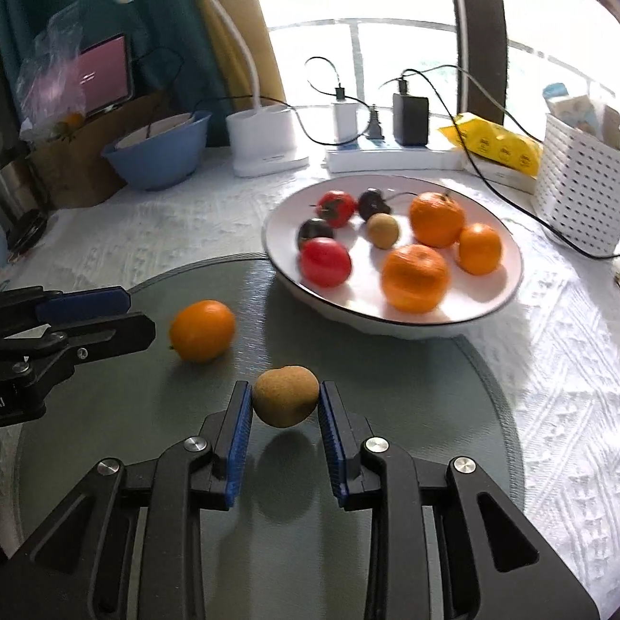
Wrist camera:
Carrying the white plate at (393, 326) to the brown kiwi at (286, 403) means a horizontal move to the left in the frame.
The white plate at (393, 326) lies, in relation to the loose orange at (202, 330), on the right side of it in the image.
